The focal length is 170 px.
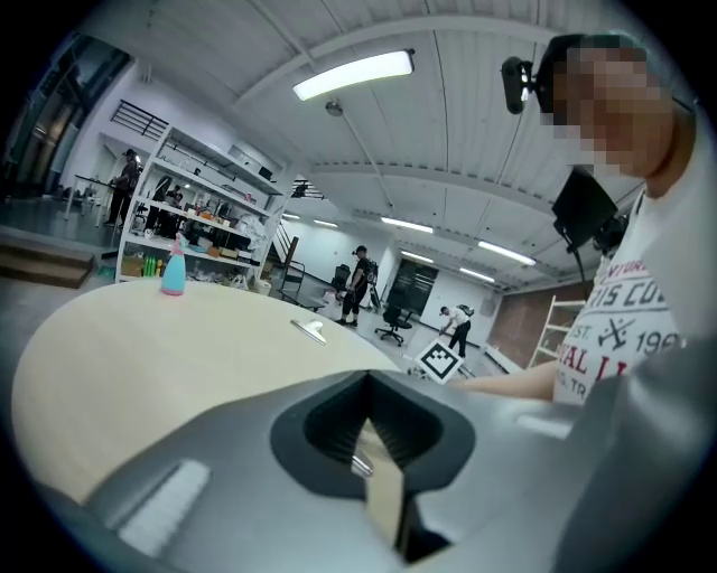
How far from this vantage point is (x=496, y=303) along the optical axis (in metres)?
4.248

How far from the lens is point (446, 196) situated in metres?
2.330

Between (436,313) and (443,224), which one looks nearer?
(443,224)

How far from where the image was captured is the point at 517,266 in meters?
3.320

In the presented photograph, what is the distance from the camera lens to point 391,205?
336.8 centimetres

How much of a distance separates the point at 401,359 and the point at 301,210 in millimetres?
4893

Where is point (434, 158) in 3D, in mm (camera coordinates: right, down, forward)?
(914, -1595, 1705)

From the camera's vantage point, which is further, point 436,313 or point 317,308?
point 436,313

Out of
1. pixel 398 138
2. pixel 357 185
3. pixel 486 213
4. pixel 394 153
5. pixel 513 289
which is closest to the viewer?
pixel 398 138

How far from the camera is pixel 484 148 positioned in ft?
3.978

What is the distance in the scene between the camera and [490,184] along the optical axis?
1.590 meters

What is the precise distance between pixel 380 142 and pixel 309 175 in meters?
1.634

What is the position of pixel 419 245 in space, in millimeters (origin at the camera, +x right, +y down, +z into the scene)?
(1752, -1212, 4780)

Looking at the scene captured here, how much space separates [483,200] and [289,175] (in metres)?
3.112

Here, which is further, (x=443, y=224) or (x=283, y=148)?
(x=443, y=224)

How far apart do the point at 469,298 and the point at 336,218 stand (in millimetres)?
4516

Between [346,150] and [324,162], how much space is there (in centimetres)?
67.6

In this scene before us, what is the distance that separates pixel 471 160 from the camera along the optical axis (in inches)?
57.53

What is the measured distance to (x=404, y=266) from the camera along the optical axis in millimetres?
4884

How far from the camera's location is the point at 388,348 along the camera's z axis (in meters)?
2.630

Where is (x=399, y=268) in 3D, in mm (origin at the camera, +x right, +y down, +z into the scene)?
(1158, -548, 4923)

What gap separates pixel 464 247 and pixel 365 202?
8.771 feet

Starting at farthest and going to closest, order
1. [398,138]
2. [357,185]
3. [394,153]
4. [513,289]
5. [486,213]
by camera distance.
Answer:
[513,289] → [357,185] → [486,213] → [394,153] → [398,138]
